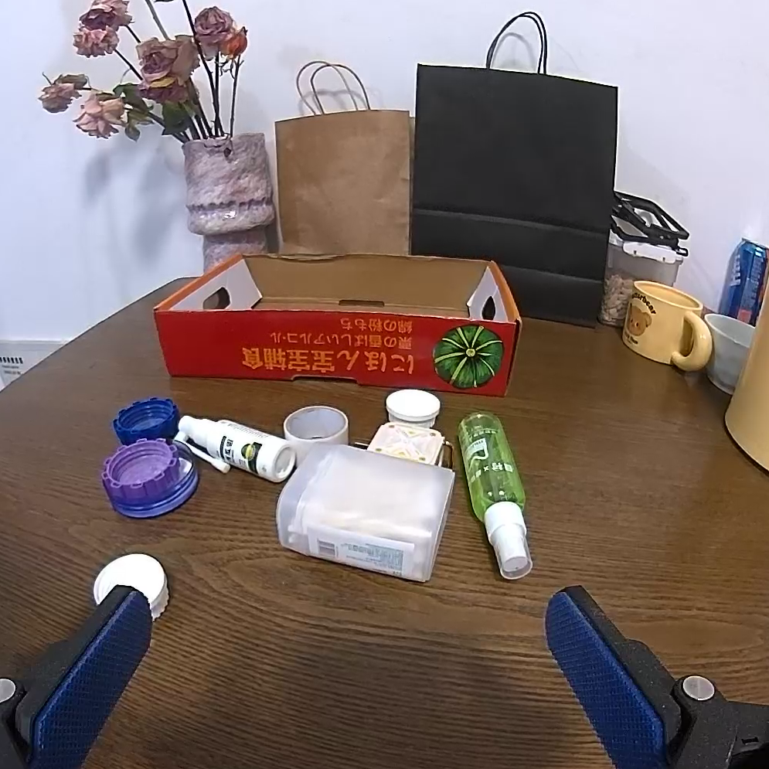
Would a 20 cm gap between the fingers be wide enough for the frosted plastic box at pixel (358, 508)? Return JSON.

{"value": true}

Against the green spray bottle, is the yellow mug farther from or nearer to the camera? Reply farther or closer. Return JSON.

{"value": "farther"}

Pretend the robot grabs the black bag at pixel (513, 152) and brings it to the brown paper bag at pixel (341, 166). Does the gripper carry it left or right in the frame? Return JSON.

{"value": "left"}

